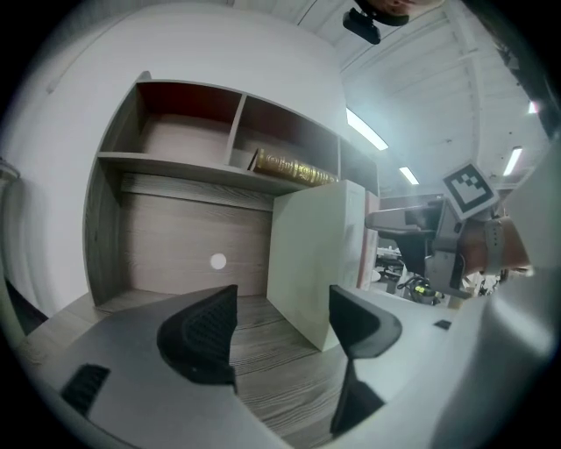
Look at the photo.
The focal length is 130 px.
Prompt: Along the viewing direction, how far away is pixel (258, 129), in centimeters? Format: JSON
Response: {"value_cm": 37.6}

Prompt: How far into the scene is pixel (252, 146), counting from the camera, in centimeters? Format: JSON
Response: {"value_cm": 38.5}

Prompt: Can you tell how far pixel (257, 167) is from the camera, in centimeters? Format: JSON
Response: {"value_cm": 24.5}

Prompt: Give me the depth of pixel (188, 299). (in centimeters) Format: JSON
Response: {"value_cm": 7.3}

